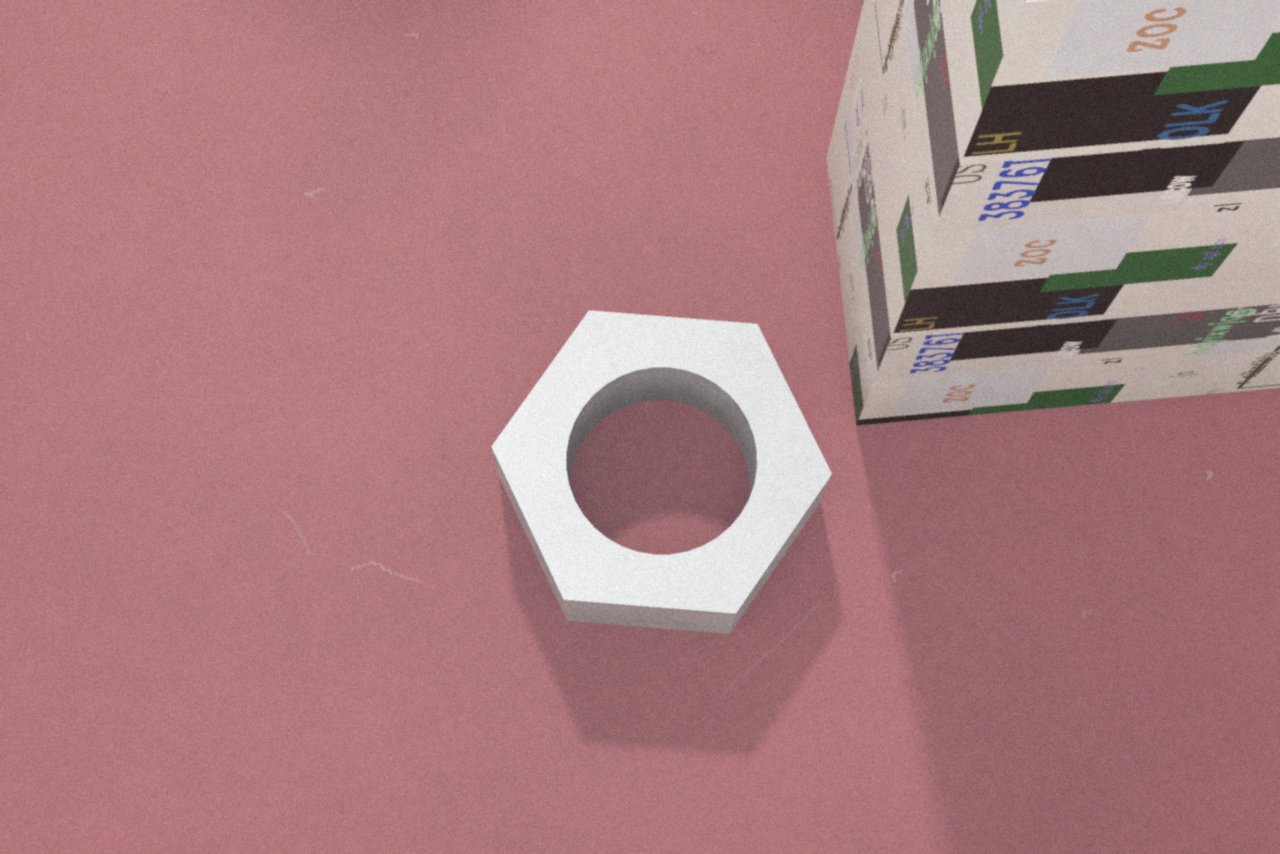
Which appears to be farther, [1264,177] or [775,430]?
[775,430]

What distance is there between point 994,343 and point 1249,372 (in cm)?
5.0

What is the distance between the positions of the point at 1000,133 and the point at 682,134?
0.141 metres

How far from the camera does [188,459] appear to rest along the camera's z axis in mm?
386

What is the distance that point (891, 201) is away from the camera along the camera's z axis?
0.324 meters

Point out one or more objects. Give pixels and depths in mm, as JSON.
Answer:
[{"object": "nut", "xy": [701, 380], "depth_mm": 371}]

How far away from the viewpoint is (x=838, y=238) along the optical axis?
0.388 m

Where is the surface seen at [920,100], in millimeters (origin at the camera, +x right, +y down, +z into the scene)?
(29, -34, 292)

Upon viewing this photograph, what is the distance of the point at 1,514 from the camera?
38.4 cm

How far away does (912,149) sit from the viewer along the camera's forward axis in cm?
30.1

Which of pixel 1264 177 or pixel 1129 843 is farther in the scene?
pixel 1129 843

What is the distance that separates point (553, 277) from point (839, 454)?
1.84 inches

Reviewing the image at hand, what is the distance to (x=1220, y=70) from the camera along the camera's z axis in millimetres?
247

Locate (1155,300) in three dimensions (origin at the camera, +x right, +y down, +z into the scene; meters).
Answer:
(0.061, -0.015, 0.330)

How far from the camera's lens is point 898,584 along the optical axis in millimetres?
383

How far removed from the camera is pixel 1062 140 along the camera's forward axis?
0.863 feet

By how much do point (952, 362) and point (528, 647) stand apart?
0.072 metres

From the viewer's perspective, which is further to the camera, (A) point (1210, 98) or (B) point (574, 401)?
(B) point (574, 401)
